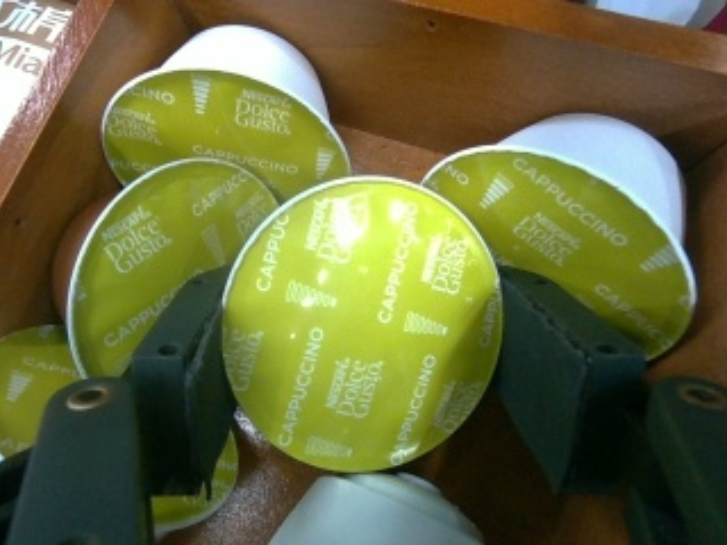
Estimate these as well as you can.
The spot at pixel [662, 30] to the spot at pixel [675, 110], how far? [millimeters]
14mm
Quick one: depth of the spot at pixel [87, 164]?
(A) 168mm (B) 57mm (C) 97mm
C
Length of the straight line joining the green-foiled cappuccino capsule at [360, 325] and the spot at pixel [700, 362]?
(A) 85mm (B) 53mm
B
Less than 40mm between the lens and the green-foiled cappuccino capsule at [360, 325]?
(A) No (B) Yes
A
